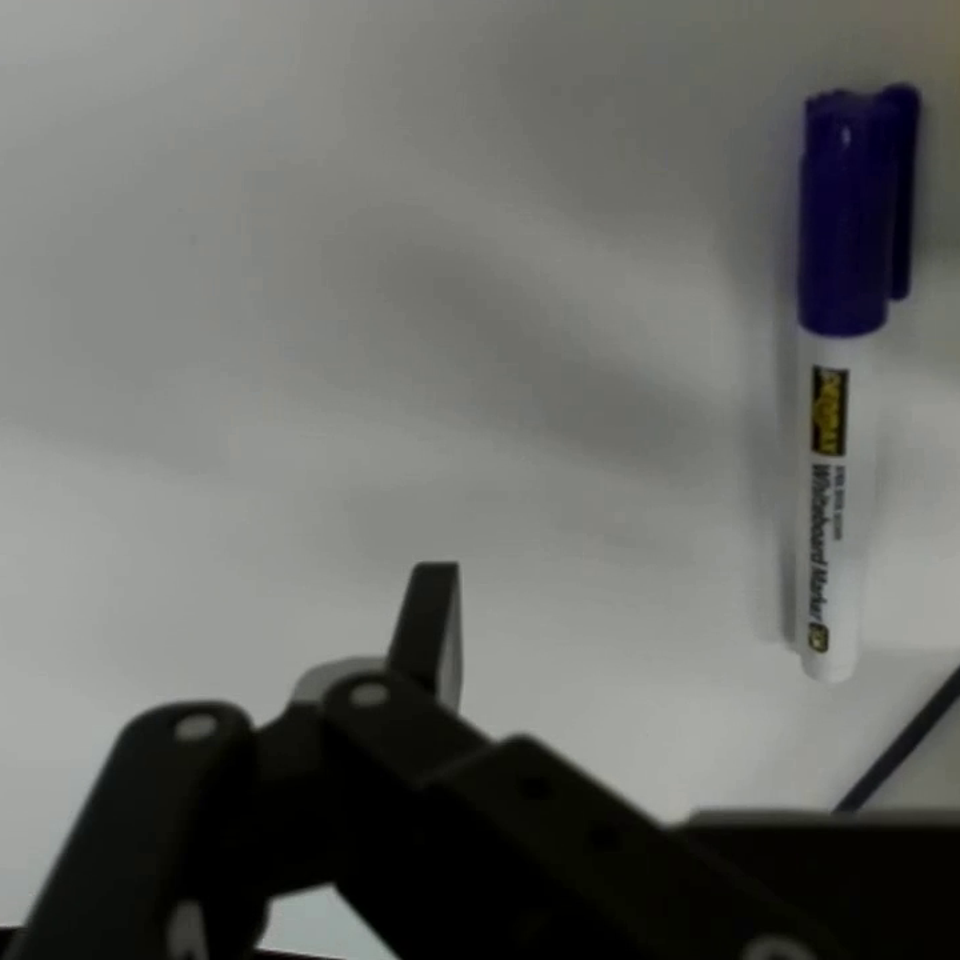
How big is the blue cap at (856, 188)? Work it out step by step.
Actual size ≈ 3.8 cm
Edges: (849, 336), (862, 95)
Size in the image = √((862 − 849)² + (336 − 95)²) = 241 px
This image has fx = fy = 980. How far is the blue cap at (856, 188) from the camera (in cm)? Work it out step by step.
Distance = focal length × actual size ÷ size in the image = 980 × 3.8 ÷ 241 = 15.5 cm
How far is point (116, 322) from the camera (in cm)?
18.2
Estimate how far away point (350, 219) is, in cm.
17.0
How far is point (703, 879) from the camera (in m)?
0.077
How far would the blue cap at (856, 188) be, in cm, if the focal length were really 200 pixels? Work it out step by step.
Distance = focal length × actual size ÷ size in the image = 200 × 3.8 ÷ 241 = 3.2 cm
